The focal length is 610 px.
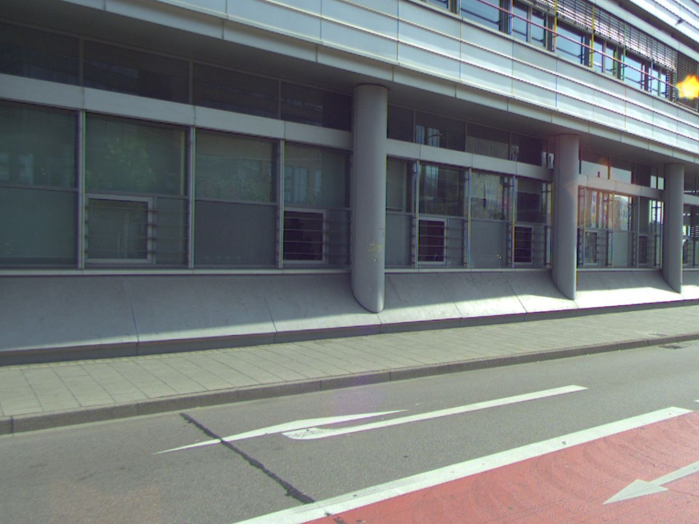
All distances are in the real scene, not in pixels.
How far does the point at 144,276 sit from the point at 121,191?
1.26m

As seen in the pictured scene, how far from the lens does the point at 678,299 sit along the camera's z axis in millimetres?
17331

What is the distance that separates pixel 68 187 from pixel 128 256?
4.15 ft

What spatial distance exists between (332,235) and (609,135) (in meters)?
7.80

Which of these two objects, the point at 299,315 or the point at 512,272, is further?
the point at 512,272

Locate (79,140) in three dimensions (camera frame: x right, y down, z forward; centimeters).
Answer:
(-368, -162, 899)

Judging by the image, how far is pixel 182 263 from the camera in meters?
9.93

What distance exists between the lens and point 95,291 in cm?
890

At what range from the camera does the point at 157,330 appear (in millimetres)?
8877

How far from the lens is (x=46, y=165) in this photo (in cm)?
915

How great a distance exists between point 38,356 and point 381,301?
207 inches

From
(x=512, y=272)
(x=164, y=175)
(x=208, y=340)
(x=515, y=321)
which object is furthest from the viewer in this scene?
(x=512, y=272)

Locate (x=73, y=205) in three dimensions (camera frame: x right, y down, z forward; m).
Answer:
(-3.83, -0.76, 9.14)

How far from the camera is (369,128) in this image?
10775 millimetres

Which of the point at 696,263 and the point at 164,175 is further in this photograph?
the point at 696,263

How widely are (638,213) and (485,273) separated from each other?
768 cm

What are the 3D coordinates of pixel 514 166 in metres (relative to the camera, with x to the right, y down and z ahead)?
(3.85, -2.15, 13.75)

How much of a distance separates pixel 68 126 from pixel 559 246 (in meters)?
10.5

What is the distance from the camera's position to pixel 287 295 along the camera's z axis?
33.9ft

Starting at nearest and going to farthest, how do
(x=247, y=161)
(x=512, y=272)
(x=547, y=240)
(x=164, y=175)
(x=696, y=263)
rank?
(x=164, y=175), (x=247, y=161), (x=512, y=272), (x=547, y=240), (x=696, y=263)

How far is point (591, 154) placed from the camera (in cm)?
1591

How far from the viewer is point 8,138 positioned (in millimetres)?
8911

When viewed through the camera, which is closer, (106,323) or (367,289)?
(106,323)
